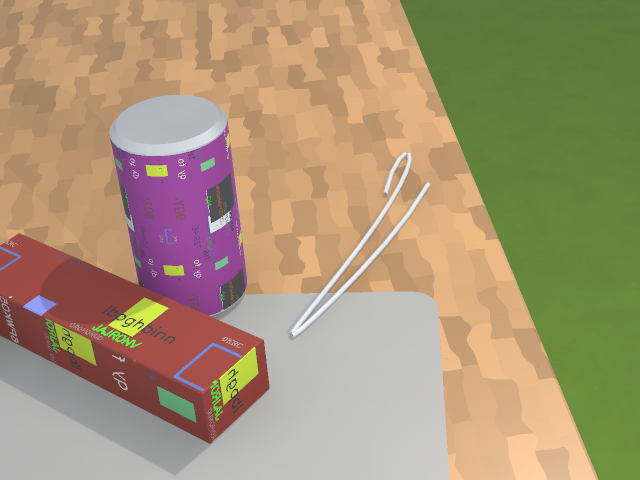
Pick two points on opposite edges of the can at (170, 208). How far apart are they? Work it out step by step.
Physical span ≈ 6.4 cm
Endpoints: (125, 214), (236, 200)
Span in pixels = √((236 - 125)² + (214 - 200)²) = 112 px
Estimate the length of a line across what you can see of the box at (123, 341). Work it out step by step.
Physical span ≈ 6.0 cm
Endpoints: (103, 388), (147, 289)
Span in pixels = √((147 - 103)² + (388 - 289)²) = 108 px
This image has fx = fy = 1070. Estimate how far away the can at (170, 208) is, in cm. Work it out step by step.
Depth = focal length · physical span / span in pixels = 1070 · 6.4 / 112 = 61.1 cm
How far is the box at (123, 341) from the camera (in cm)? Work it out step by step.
Depth = focal length · physical span / span in pixels = 1070 · 6.0 / 108 = 59.4 cm
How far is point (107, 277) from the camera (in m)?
0.625
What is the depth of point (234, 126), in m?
0.845
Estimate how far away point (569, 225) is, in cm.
175.9
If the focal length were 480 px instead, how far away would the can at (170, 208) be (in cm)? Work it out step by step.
Depth = focal length · physical span / span in pixels = 480 · 6.4 / 112 = 27.4 cm
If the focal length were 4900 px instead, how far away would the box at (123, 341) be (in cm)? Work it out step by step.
Depth = focal length · physical span / span in pixels = 4900 · 6.0 / 108 = 272.2 cm
